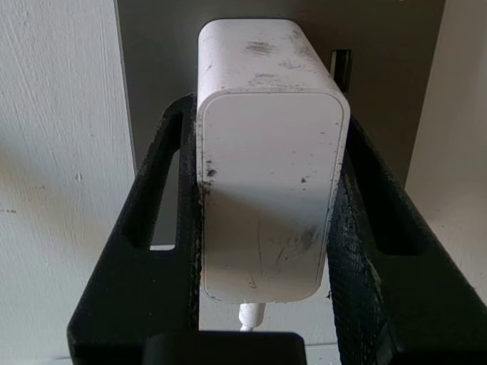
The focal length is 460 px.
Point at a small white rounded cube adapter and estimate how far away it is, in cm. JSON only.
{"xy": [272, 125], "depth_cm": 9.2}
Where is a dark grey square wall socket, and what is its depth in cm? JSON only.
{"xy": [367, 8], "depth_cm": 12.1}
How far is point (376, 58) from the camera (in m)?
0.127
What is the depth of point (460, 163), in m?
0.153
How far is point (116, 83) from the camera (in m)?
0.138
